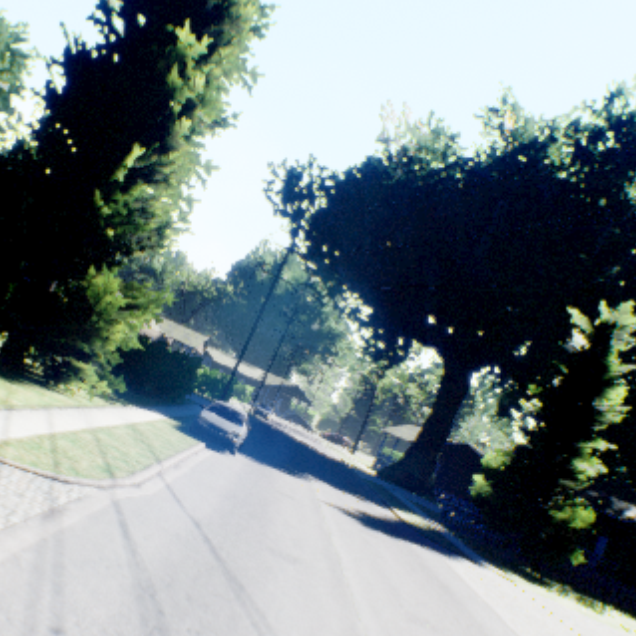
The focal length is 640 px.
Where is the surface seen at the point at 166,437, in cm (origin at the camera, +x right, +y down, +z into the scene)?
(-479, 378, 1916)

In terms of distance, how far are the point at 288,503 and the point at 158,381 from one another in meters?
18.1

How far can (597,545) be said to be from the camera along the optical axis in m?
40.7

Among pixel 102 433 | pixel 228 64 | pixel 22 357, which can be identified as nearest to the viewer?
pixel 102 433

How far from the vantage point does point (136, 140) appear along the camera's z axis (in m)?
19.8

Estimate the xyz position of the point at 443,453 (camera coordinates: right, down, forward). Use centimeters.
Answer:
(1297, 1486, 6943)

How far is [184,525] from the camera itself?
33.6 ft

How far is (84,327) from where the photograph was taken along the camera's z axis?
19393 mm

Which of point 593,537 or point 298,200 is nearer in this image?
point 593,537

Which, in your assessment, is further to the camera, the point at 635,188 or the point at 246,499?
the point at 635,188

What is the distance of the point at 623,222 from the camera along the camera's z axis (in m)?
58.4

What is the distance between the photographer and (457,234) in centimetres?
5228

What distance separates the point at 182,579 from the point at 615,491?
40.2 metres

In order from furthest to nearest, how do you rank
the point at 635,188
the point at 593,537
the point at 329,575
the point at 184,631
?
the point at 635,188
the point at 593,537
the point at 329,575
the point at 184,631

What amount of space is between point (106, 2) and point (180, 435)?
13873 mm

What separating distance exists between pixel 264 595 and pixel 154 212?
52.9 ft

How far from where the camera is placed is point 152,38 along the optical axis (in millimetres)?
20705

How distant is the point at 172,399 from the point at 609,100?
4925 cm

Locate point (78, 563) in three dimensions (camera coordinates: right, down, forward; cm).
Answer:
(-265, 272, 653)

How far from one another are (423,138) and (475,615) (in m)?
57.2

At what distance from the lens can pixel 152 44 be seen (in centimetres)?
1968

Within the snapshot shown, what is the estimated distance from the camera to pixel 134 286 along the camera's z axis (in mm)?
22103
